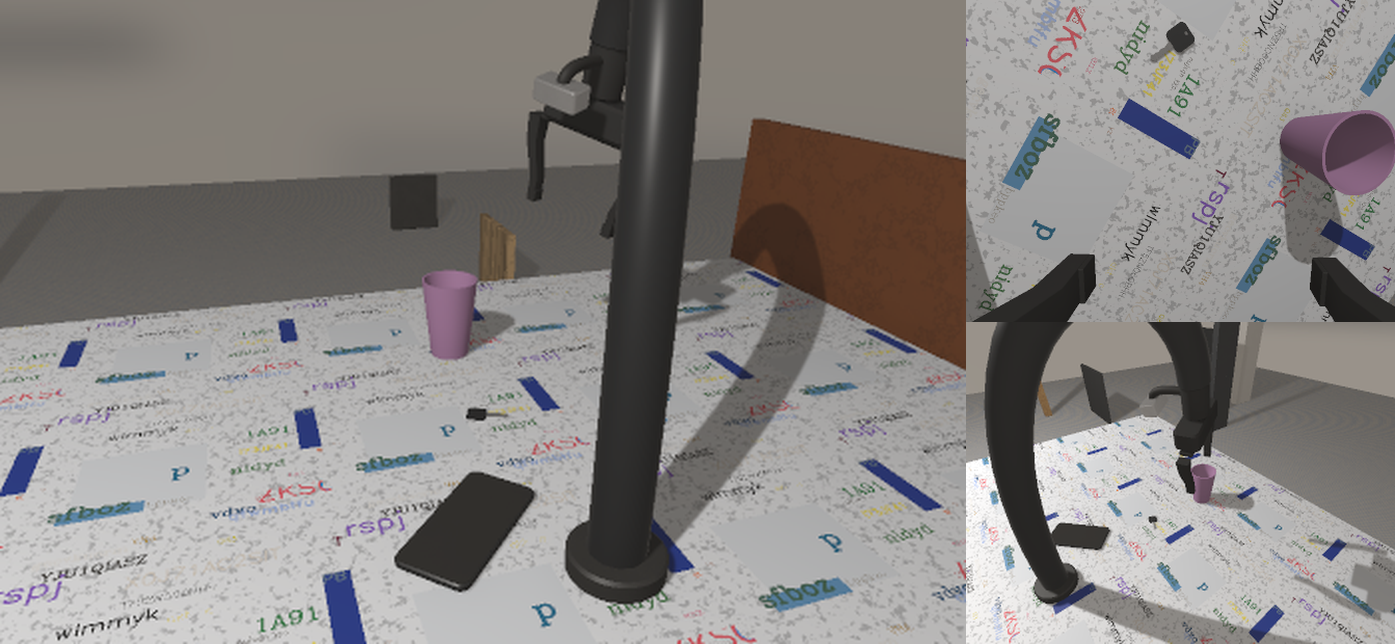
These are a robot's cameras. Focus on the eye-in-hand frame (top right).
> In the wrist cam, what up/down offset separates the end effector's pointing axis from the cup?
Up by 33 mm
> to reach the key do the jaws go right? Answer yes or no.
No
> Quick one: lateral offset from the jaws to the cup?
Right by 153 mm
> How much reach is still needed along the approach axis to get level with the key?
Around 215 mm
